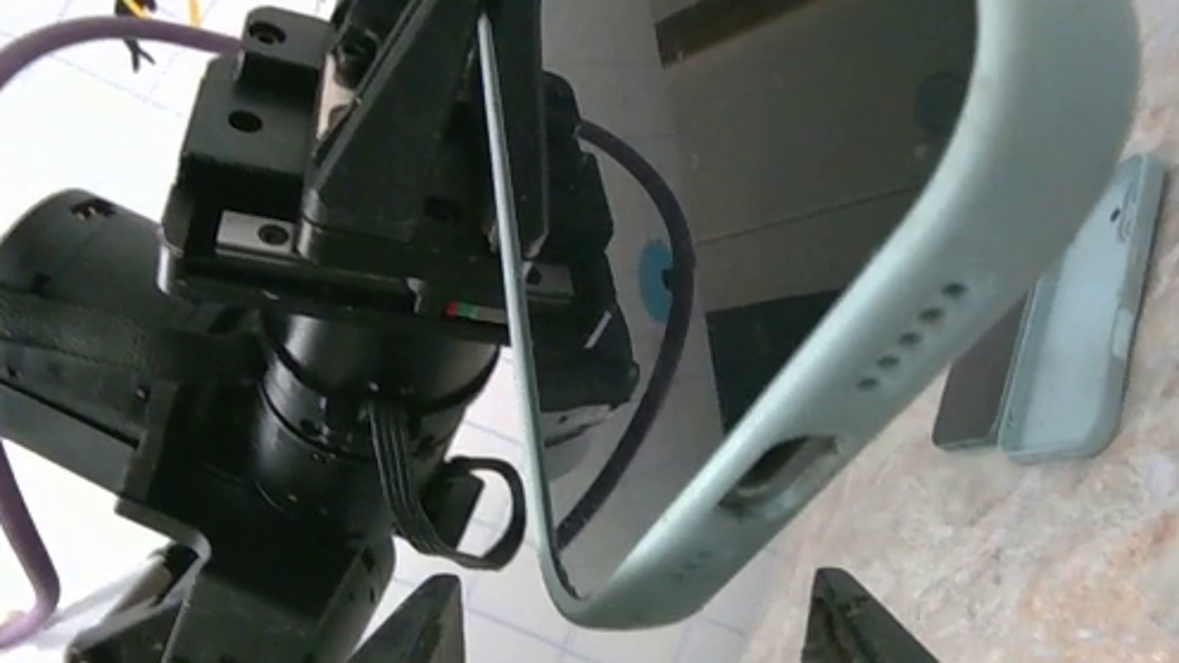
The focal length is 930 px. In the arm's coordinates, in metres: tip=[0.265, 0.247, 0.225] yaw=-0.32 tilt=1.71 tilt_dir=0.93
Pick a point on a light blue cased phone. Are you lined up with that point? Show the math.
Light blue cased phone: pixel (1073, 341)
Where the gripper would land if lowered vertically: below the picture
Error right in the picture: about 0.058 m
Error up in the picture: about 0.348 m
Picture right, in the arm's axes = (cos(yaw), sin(yaw)) = (cos(-0.32), sin(-0.32)) = (0.949, -0.315)
Picture up, in the arm's axes = (-sin(yaw), cos(yaw)) = (0.315, 0.949)
Move = error right * picture right + error up * picture up = 0.058 * (0.949, -0.315) + 0.348 * (0.315, 0.949) = (0.165, 0.312) m
Target = tip + move = (0.265, 0.247) + (0.165, 0.312) = (0.430, 0.559) m
Length of the move = sqrt(0.165^2 + 0.312^2) = 0.353 m
Lined up (within 0.02 m)? 0.353 >= 0.02, so no
